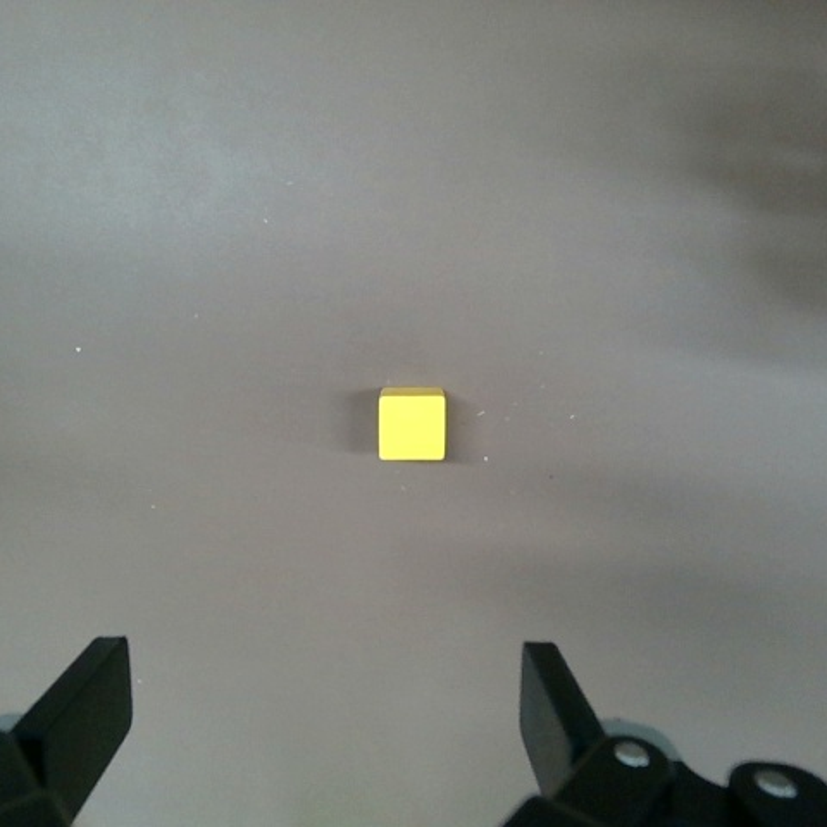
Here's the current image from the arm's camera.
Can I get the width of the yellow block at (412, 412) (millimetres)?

50 mm

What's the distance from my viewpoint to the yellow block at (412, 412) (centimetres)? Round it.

51 cm

